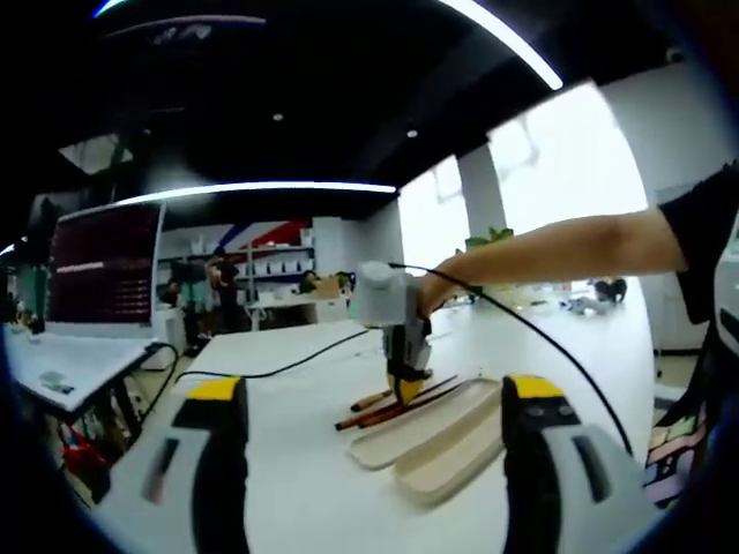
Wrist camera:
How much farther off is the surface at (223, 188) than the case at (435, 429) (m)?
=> 2.67 meters
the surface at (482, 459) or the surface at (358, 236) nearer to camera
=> The surface at (482, 459)
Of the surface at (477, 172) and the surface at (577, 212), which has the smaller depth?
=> The surface at (577, 212)
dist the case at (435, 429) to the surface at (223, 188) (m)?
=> 3.83 meters
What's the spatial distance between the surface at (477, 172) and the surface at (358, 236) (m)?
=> 3.26 meters
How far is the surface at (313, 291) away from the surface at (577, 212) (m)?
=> 3.25 meters
